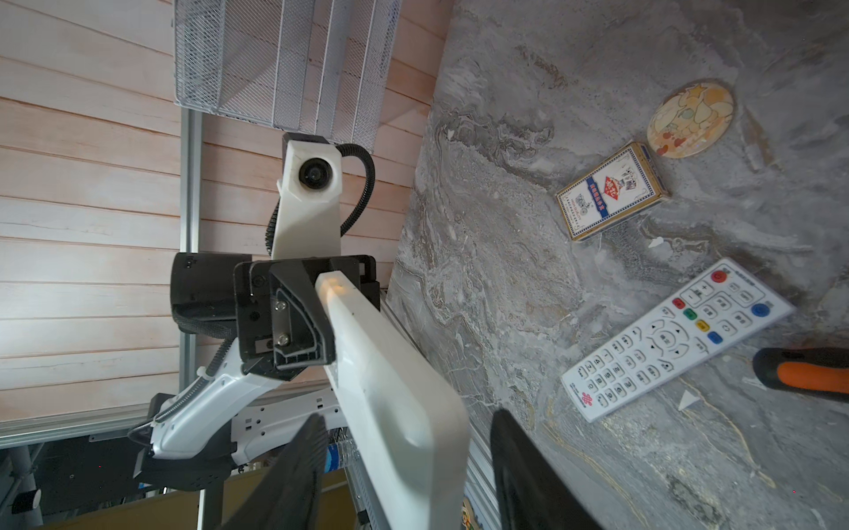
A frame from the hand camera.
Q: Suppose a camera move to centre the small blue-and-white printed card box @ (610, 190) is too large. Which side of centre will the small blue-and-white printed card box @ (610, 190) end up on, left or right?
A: left
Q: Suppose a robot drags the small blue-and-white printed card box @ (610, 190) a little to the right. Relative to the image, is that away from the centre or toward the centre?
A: away from the centre
